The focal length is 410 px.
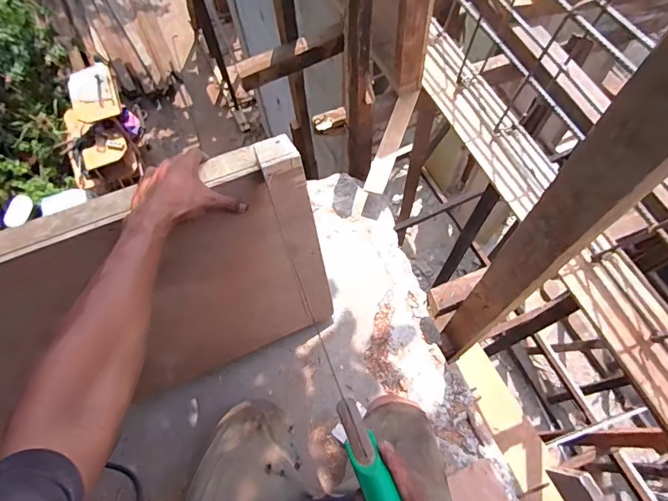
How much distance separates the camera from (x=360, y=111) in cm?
95.6

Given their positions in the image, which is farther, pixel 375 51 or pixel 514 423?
pixel 514 423

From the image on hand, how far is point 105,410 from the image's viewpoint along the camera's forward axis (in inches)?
13.09

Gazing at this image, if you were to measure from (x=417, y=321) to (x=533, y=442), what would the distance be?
131.9 centimetres

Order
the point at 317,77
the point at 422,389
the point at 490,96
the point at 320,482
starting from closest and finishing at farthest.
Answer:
the point at 320,482 < the point at 422,389 < the point at 490,96 < the point at 317,77

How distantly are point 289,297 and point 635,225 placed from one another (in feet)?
2.46

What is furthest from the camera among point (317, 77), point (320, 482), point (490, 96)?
point (317, 77)

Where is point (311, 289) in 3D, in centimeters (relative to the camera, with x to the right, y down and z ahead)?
(-4.4, 7.5, 78.3)

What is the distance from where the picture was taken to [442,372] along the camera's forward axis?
2.996 ft

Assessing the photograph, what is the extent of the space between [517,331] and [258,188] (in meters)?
1.94

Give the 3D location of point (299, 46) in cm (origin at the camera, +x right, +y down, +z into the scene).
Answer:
(-10.1, -60.3, 120.0)

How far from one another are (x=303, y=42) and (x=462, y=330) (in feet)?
3.06

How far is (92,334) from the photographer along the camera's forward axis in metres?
0.36

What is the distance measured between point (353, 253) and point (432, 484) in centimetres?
50.3

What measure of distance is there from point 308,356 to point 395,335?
20.2 cm

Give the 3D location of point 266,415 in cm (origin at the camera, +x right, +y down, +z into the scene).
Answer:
(-12.0, 29.1, 71.7)

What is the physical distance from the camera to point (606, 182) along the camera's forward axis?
1.292ft

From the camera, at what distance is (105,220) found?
0.54 metres

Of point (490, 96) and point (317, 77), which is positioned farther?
point (317, 77)

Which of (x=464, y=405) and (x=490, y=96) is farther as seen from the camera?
(x=490, y=96)

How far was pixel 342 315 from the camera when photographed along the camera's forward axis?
2.976 ft

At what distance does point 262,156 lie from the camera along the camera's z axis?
23.07 inches

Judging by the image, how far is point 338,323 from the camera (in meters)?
0.90
